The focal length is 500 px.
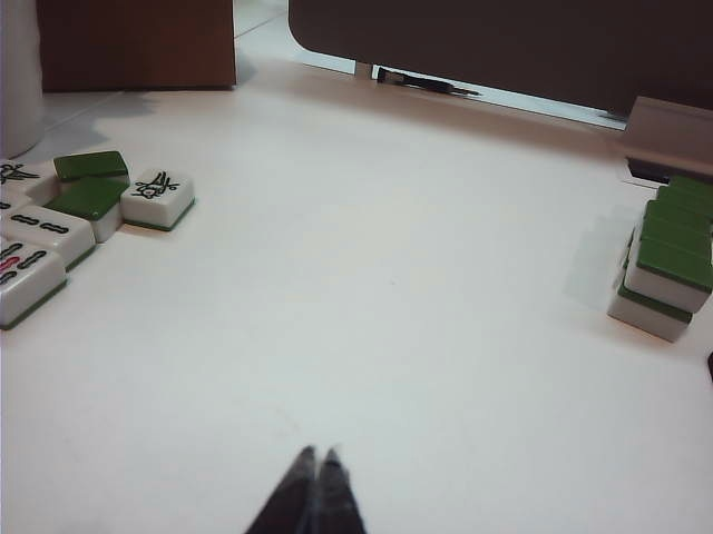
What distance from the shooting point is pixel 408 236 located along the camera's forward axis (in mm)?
379

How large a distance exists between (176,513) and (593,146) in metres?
0.549

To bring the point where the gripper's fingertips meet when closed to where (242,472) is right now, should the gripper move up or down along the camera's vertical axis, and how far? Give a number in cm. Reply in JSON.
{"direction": "down", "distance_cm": 4.9}

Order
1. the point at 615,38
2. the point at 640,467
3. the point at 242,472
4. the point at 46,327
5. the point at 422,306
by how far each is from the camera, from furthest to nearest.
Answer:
the point at 615,38 → the point at 422,306 → the point at 46,327 → the point at 640,467 → the point at 242,472

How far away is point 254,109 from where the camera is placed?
0.534m

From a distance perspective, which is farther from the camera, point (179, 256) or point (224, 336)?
point (179, 256)

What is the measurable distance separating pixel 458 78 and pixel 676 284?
1.347 ft

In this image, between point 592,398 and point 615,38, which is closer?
point 592,398

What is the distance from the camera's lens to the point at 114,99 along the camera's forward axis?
1.673 feet

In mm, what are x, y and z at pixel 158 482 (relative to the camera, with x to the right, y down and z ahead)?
(-85, 88, 209)

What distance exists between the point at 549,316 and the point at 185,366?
221mm

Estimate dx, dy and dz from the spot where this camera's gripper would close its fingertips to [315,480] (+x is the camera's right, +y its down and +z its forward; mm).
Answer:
(-12, 53, 122)

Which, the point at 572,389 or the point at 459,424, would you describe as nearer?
the point at 459,424

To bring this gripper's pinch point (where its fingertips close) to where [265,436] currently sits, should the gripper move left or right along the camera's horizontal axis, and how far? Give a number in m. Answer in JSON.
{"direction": "left", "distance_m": 0.036}

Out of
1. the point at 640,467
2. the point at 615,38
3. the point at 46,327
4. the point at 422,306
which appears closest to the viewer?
the point at 640,467

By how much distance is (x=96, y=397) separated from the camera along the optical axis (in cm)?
23.6

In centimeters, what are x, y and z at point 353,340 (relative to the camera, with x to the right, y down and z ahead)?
(-0.7, 4.1, 28.6)

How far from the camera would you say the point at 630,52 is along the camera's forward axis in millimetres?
559

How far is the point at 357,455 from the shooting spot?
230 mm

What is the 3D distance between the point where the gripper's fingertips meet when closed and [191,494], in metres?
0.138

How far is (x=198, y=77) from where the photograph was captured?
1.787 ft

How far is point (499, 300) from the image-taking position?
1.087ft

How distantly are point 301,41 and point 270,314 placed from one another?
0.476 metres

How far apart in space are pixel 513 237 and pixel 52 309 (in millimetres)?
313

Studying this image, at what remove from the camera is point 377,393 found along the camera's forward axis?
259 millimetres

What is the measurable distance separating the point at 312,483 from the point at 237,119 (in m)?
0.396

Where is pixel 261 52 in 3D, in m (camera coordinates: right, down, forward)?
(-0.144, -0.296, 0.696)
